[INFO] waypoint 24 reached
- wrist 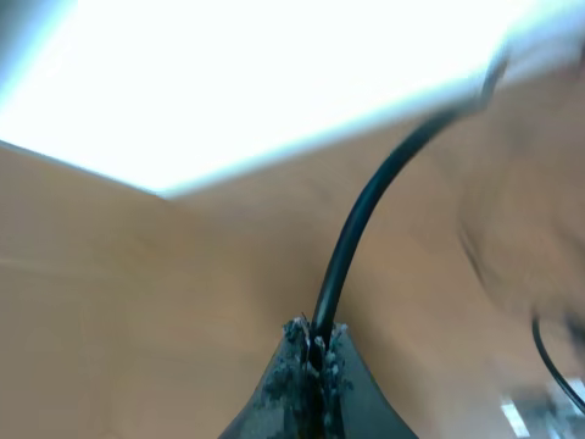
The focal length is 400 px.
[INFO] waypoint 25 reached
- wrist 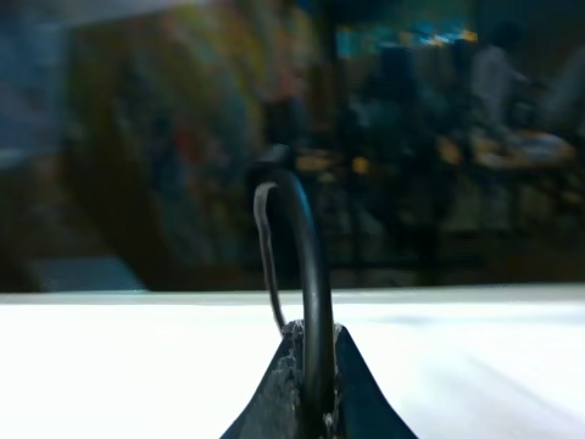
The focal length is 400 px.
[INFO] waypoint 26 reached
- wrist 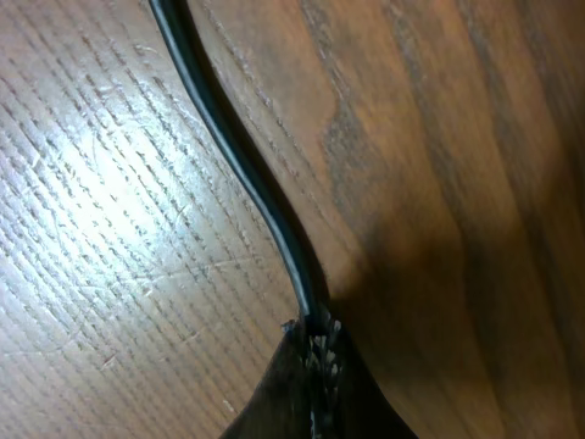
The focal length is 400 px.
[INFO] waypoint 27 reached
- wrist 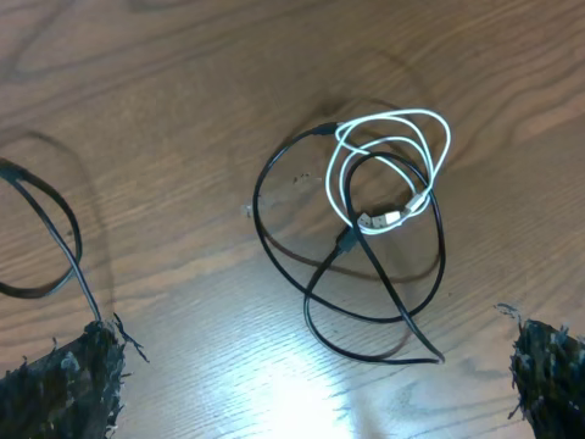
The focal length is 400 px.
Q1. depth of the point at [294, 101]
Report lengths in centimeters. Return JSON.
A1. {"answer_cm": 37.0}

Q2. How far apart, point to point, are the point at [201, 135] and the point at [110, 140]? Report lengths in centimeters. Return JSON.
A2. {"answer_cm": 8.5}

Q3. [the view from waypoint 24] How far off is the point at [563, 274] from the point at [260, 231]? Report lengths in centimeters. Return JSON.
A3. {"answer_cm": 48.4}

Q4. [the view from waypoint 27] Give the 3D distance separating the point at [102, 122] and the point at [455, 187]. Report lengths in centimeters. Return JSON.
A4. {"answer_cm": 33.8}

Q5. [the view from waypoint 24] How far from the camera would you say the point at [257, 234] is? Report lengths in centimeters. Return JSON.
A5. {"answer_cm": 73.8}

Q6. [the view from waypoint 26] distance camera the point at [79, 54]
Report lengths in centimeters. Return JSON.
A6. {"answer_cm": 8.3}

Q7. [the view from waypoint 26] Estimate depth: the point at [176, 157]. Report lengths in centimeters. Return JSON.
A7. {"answer_cm": 8.8}

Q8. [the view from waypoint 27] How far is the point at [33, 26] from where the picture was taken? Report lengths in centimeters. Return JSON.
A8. {"answer_cm": 36.5}

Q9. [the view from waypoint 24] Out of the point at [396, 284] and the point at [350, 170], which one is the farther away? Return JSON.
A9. {"answer": "point at [350, 170]"}

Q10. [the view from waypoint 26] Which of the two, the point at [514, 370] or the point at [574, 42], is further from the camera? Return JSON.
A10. {"answer": "point at [514, 370]"}

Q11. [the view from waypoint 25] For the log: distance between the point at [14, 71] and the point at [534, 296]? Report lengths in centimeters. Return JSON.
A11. {"answer_cm": 89.0}

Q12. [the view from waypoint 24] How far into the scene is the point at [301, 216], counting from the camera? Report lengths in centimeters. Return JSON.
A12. {"answer_cm": 67.0}

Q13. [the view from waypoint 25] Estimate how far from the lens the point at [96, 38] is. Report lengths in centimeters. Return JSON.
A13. {"answer_cm": 61.9}

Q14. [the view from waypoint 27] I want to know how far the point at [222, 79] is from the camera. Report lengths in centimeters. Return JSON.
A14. {"answer_cm": 36.8}

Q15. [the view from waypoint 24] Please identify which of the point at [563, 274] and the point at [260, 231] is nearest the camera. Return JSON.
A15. {"answer": "point at [563, 274]"}

